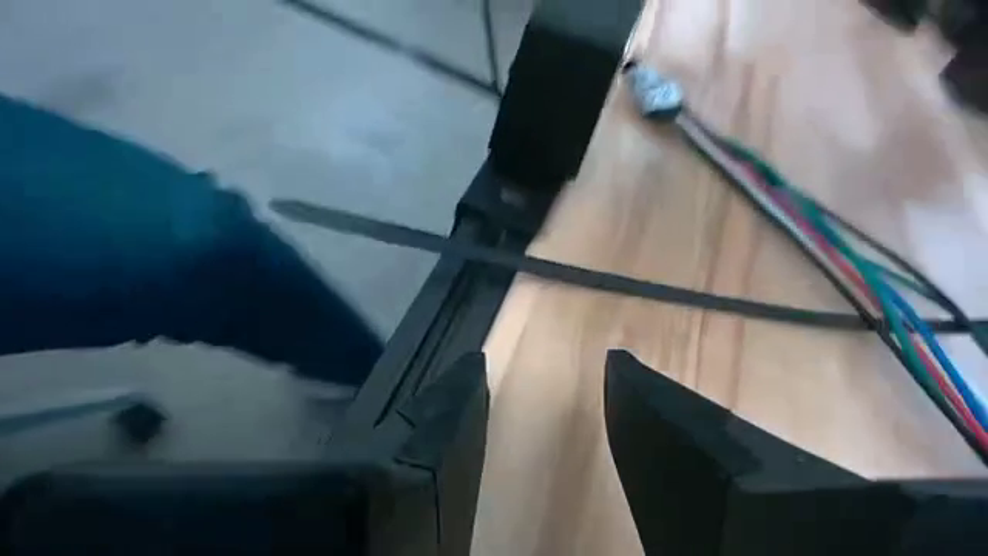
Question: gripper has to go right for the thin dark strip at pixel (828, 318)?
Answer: yes

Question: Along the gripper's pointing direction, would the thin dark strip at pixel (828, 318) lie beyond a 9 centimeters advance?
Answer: no

